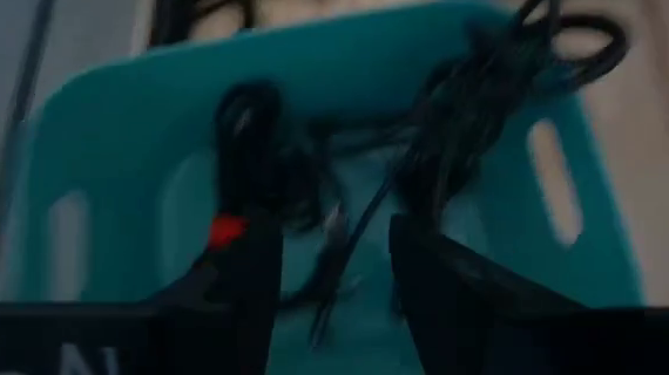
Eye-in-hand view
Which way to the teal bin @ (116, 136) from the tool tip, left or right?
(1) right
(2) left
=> 2
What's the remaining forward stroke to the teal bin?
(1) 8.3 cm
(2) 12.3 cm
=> 2
